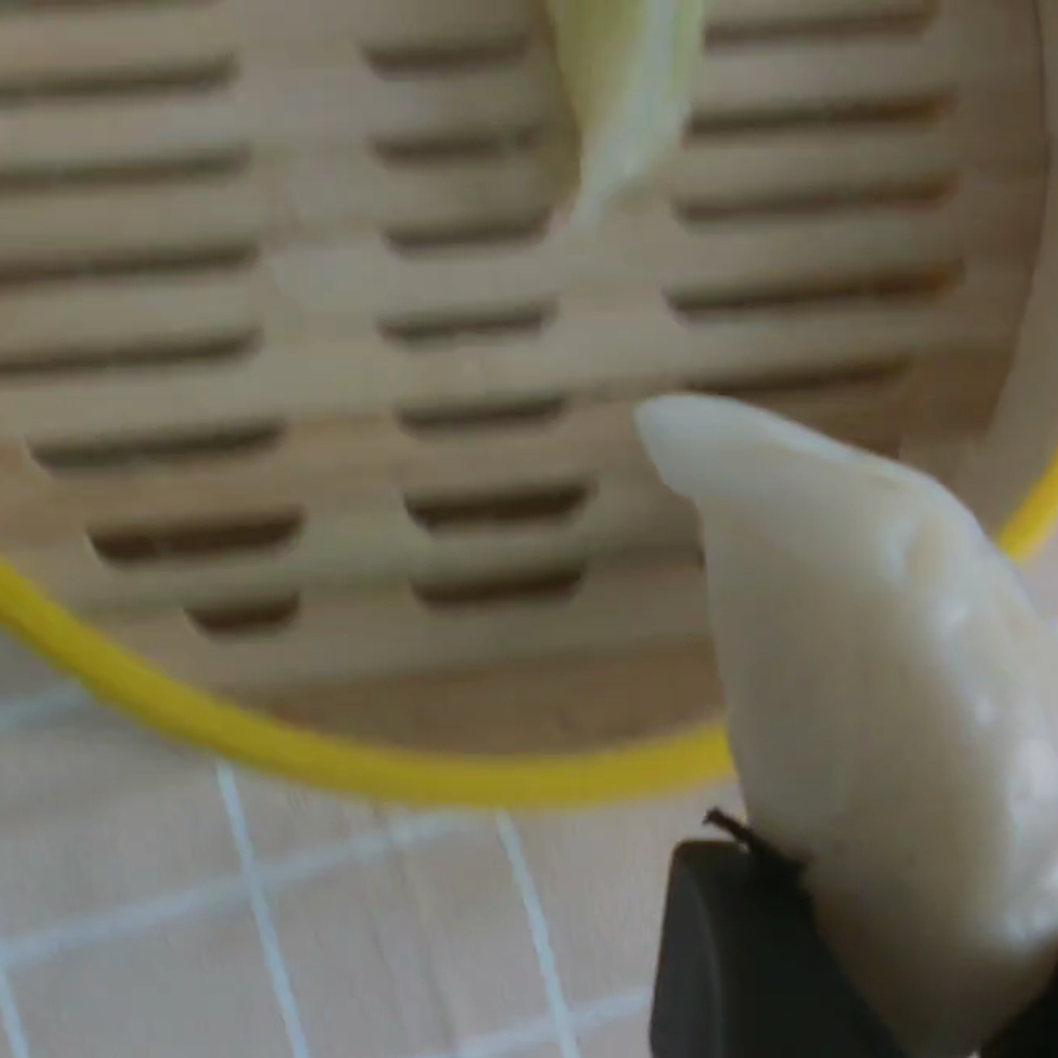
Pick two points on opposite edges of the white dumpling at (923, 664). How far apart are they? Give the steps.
True size ≈ 2.4 cm
Endpoints: (737, 768), (1029, 606)
Apparent size = √((1029 - 737)² + (768 - 606)²) = 334 px
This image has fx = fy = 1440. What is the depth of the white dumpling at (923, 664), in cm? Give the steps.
Depth = focal length × true size / apparent size = 1440 × 2.4 / 334 = 10.3 cm
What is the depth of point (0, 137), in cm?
24.4
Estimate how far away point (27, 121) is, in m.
0.24
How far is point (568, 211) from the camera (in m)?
0.25
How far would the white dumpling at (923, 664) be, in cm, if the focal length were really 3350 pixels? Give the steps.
Depth = focal length × true size / apparent size = 3350 × 2.4 / 334 = 24.1 cm
